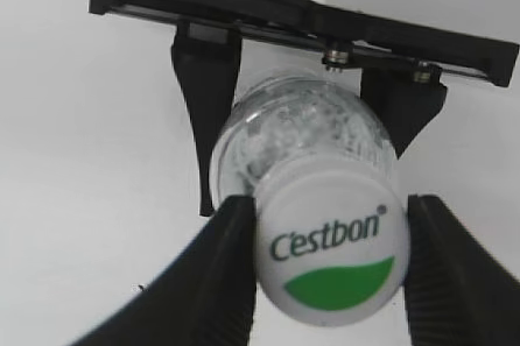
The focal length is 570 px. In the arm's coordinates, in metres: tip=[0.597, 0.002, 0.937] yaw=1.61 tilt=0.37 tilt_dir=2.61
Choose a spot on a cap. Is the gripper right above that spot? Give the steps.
Cap: pixel (332, 253)
Going straight down, the gripper lands at: (333, 241)
Error right in the image ≈ -0.003 m
Error up in the image ≈ 0.002 m
Image right, in the arm's axes = (cos(yaw), sin(yaw)) = (cos(1.61), sin(1.61)) = (-0.039, 0.999)
Image up, in the arm's axes = (-sin(yaw), cos(yaw)) = (-0.999, -0.039)
Move = error right × image right + error up × image up = -0.003 × (-0.039, 0.999) + 0.002 × (-0.999, -0.039) = (-0.002, -0.003) m
Target = tip + move = (0.597, 0.002) + (-0.002, -0.003) = (0.595, -0.001) m
Length of the move = √((-0.002)² + (-0.003)²) = 0.004 m
Lined up (within 0.02 m)? 0.004 < 0.02, so yes
